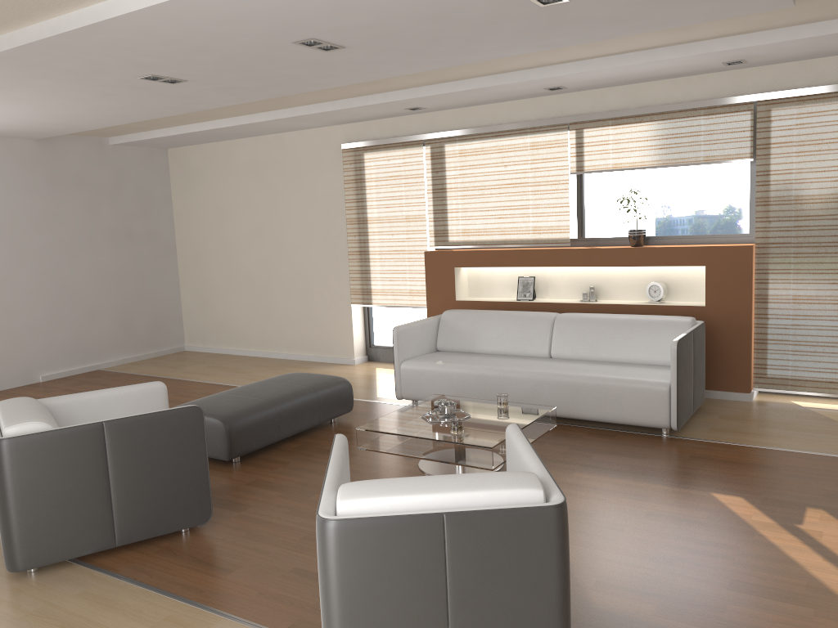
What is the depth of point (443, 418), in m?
4.46
